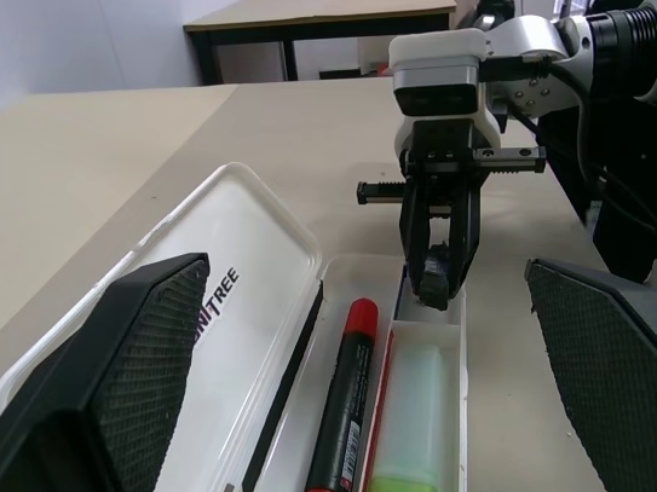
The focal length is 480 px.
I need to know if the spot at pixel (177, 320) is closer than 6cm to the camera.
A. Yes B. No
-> B
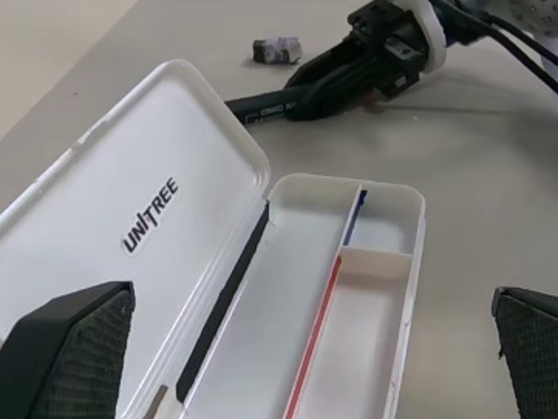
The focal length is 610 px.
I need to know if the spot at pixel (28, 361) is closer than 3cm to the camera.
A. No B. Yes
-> A
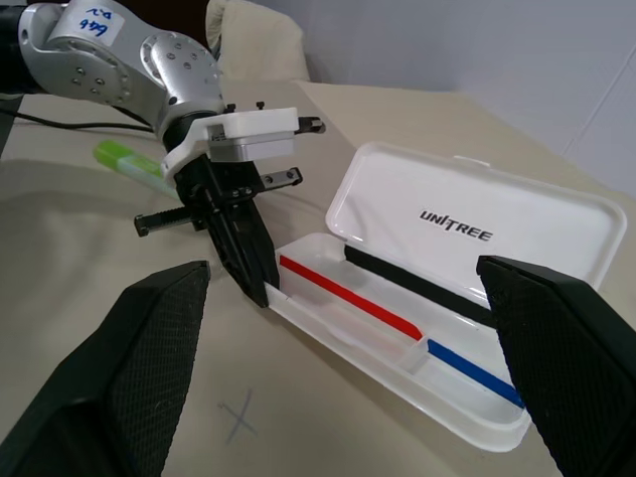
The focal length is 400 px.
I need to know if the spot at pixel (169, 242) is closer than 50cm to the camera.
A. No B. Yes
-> B
